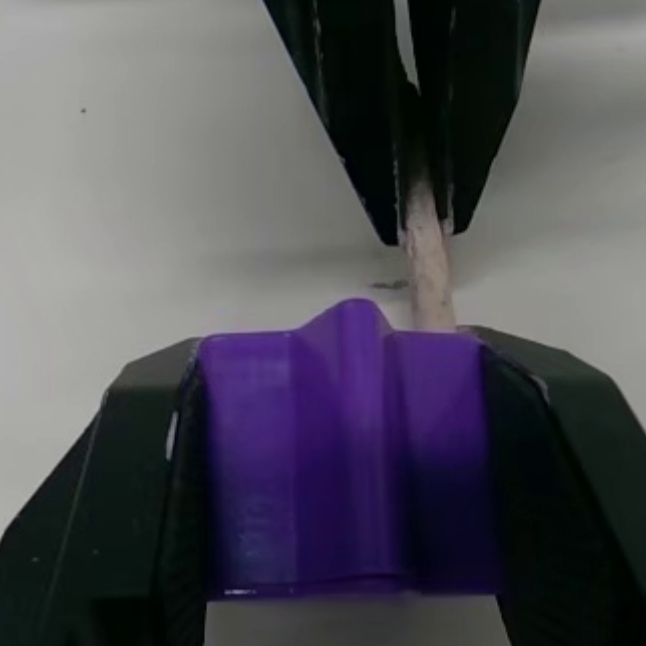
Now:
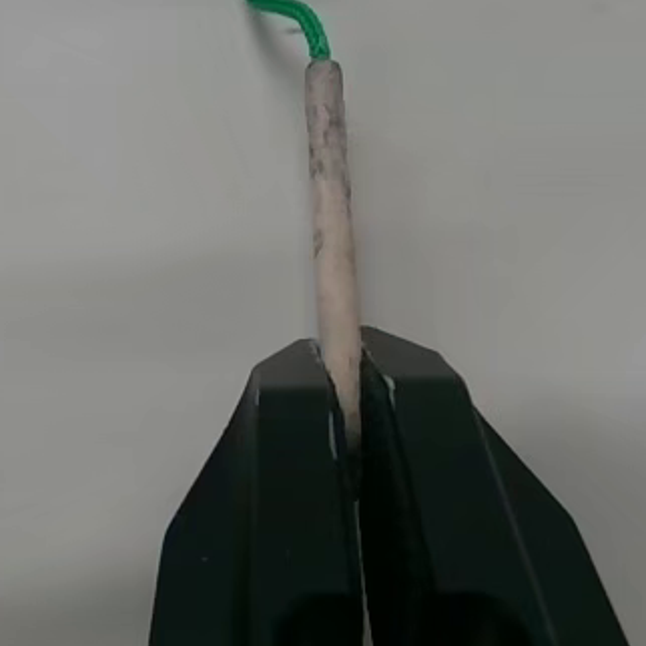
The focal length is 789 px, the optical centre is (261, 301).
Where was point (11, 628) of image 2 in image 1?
out of view
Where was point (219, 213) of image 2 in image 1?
hidden
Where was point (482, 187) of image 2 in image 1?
hidden
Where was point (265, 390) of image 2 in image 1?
on the gripper
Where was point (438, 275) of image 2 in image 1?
hidden
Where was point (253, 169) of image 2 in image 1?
hidden
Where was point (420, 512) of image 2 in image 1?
on the gripper
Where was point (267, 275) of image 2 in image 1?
hidden
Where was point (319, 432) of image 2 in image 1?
on the gripper
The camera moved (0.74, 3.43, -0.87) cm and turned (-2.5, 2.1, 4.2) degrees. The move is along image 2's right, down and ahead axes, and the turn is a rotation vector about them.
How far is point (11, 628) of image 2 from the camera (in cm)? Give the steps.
Match in image 1: out of view, so can't triangulate
Depth: about 9.3 cm
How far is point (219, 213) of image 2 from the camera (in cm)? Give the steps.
Match in image 1: hidden, so can't triangulate
Depth: about 11.0 cm
